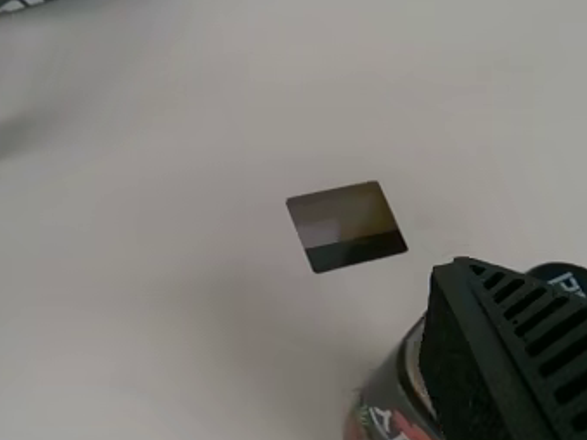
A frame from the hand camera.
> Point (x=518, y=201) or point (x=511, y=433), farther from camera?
point (x=518, y=201)
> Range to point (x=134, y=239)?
0.374 metres
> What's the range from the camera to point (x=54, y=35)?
0.436 metres
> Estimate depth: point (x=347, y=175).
0.423 metres
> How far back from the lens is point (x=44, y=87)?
0.414 metres
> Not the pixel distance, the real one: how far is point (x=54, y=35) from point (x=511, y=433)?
0.425 metres
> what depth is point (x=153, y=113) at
0.420 metres
